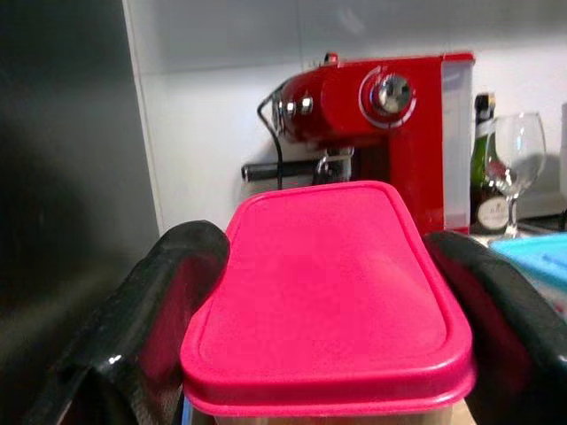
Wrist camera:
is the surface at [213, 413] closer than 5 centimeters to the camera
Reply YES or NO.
NO
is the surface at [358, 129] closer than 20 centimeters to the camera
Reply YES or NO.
NO
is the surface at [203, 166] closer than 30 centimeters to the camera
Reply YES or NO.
NO
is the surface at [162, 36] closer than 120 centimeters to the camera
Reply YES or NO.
YES
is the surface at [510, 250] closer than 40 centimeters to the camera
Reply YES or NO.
YES
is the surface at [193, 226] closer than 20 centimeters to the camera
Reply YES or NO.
YES
